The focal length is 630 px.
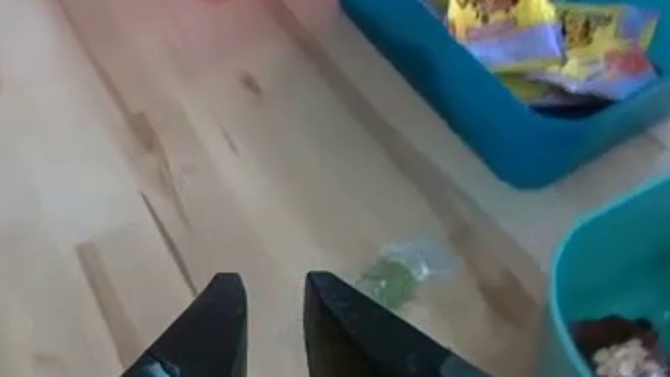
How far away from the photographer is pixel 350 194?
1.054 feet

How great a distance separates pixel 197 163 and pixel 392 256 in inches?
4.46

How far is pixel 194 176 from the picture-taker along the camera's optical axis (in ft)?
1.08

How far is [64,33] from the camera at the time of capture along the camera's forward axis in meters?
0.39

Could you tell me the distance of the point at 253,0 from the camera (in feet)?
1.29

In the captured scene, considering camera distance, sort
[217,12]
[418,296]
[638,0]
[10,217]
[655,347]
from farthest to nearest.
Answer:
[217,12]
[638,0]
[10,217]
[418,296]
[655,347]

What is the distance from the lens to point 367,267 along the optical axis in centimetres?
30.1

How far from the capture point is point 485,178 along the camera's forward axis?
32.4cm

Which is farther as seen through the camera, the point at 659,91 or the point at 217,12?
the point at 217,12

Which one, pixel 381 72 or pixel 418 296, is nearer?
pixel 418 296

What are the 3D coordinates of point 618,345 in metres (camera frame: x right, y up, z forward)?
(0.106, -0.060, 0.259)

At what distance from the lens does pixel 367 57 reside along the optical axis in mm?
366

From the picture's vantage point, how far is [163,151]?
338 millimetres

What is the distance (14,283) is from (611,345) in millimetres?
270

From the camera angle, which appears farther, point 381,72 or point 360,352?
point 381,72

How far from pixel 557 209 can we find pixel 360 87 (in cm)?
11.7

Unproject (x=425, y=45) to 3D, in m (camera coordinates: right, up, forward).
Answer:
(0.041, 0.067, 0.309)

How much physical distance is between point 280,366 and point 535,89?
18.1 cm

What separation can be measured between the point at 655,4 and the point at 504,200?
4.95 inches

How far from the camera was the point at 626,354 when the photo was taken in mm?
256

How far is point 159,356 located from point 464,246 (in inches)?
9.75

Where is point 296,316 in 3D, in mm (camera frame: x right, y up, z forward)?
(-18, -58, 290)

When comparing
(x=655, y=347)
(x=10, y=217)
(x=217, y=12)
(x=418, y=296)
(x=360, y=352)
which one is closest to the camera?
(x=360, y=352)
